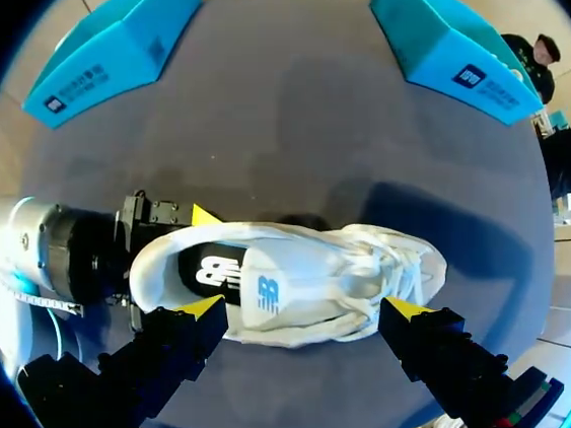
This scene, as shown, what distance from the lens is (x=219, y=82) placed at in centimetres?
25.2

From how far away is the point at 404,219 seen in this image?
234 millimetres

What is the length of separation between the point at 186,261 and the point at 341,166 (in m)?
0.20

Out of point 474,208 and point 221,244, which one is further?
point 474,208

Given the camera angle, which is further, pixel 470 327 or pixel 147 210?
pixel 470 327

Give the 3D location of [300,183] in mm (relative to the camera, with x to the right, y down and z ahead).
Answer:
(17, -34, 236)

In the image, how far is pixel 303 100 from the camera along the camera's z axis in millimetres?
250

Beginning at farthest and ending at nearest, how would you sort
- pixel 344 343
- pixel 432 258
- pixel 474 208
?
pixel 474 208, pixel 344 343, pixel 432 258

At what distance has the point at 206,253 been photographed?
0.18 m

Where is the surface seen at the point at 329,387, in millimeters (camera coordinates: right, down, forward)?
(51, 223, 203)

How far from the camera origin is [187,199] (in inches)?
9.03

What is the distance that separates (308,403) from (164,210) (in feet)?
0.95

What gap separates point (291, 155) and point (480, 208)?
0.32 metres

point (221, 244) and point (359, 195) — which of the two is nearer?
point (221, 244)

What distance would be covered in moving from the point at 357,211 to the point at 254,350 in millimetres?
202

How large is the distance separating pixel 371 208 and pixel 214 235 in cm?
17.7

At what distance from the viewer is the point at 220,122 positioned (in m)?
0.24

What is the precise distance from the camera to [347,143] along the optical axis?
0.24m

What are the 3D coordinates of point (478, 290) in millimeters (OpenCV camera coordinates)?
(312, 123, 224)

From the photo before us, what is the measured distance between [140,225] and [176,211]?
0.04 meters

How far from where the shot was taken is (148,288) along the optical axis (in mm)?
112

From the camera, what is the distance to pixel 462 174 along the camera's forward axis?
24.7cm

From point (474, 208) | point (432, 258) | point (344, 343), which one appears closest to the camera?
point (432, 258)
